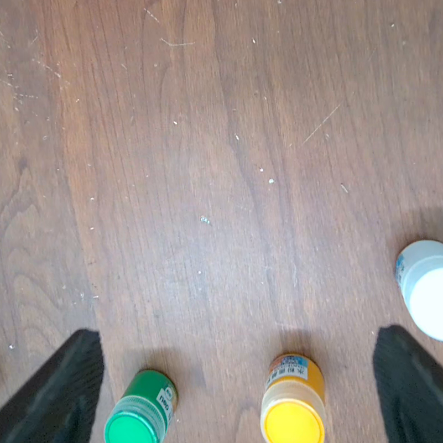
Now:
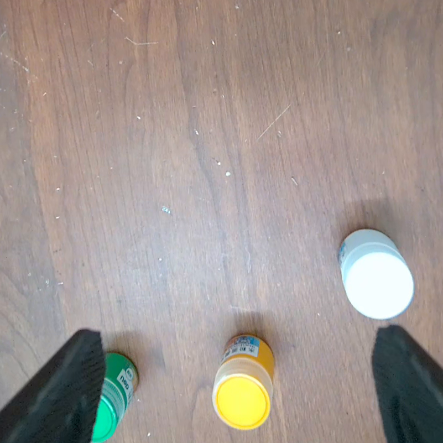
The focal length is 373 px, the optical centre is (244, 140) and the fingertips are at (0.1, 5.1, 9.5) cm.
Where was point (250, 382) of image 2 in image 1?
[302, 407]
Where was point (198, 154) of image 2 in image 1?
[238, 160]
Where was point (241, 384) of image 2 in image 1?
[292, 409]
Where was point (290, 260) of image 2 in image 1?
[340, 274]
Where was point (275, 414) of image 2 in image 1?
[326, 441]
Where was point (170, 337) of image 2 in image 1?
[210, 355]
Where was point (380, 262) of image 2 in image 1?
out of view
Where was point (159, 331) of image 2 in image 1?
[198, 348]
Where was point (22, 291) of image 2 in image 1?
[57, 304]
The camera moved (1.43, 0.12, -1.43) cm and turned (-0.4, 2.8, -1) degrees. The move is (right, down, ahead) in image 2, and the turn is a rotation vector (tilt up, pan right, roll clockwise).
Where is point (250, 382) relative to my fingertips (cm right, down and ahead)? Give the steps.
Same point in image 1: (302, 407)
Lens distortion: small
Without the rotation = (302, 407) rotated by (0.4, -2.8, 1) degrees = (279, 402)
Shift in x = 279 - 250 = 29 px
Pixels from centre = 279 - 244 = 35 px
Depth = (focal length * move right - pixels from centre * move ahead) / shift = (373 * 1.43 - 35 * (-1.43)) / 29 = (533.39 - (-50.05)) / 29 = 583.44 / 29 = 20.1 cm
Right of the camera: about 0.3 cm
Down from the camera: about 12.2 cm
From the fingertips = (right, down, depth) - fingertips = (0.3, 12.2, 20.1) - (0.1, 5.1, 9.5) = (0.2, 7.1, 10.6) cm
Is that point where the fingertips would close? no
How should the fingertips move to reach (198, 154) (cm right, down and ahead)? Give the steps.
Same point in image 1: (238, 160)
Lens distortion: small
Without the rotation = (238, 160) rotated by (0.4, -2.8, 1) degrees = (219, 157)
Shift in x = 219 - 198 = 21 px
Pixels from centre = 219 - 244 = -25 px
Depth = (focal length * move right - pixels from centre * move ahead) / shift = (373 * 1.43 - (-25) * (-1.43)) / 21 = (533.39 - 35.75) / 21 = 497.64 / 21 = 23.7 cm
Right of the camera = (x - centre x) * depth / focal length = (198 - 244) * 23.7 / 373 = -2.9 cm
Down from the camera = (y - centre y) * depth / focal length = (154 - 140) * 23.7 / 373 = 0.9 cm
From the fingertips = (right, down, depth) - fingertips = (-2.9, 0.9, 23.7) - (0.1, 5.1, 9.5) = (-3.0, -4.2, 14.2) cm
Is that point where the fingertips would close? no
